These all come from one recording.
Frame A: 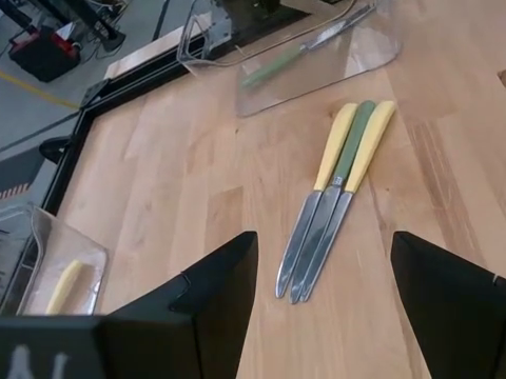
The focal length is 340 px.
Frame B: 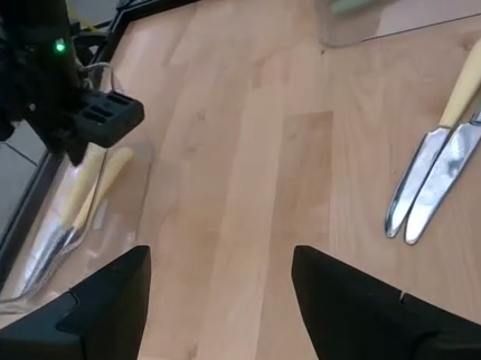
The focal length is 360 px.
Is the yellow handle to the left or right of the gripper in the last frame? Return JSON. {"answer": "left"}
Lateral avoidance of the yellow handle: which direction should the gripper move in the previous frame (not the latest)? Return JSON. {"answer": "left"}
